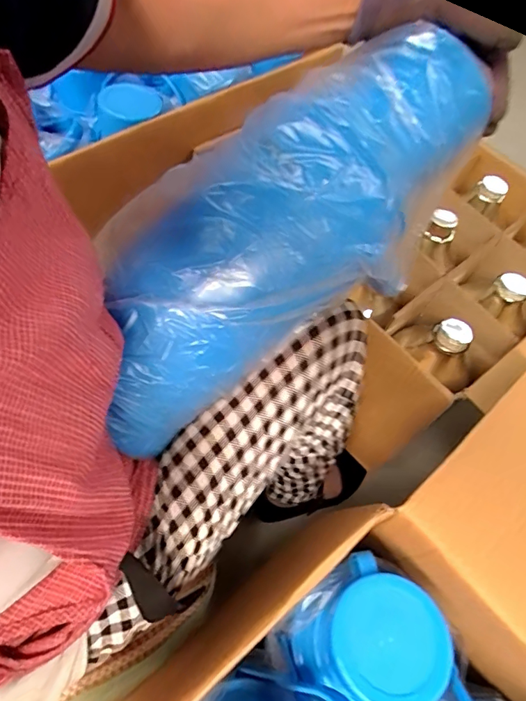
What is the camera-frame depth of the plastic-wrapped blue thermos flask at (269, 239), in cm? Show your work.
Opposite edges: (121, 335), (490, 87)
Real size parallel to the image plane ≈ 35.9 cm
Apparent size = √((490 − 121)² + (335 − 87)²) = 445 px
Focal length ≈ 440 px
Distance from the camera = focal length × real size / apparent size = 440 × 35.9 / 445 = 35.5 cm
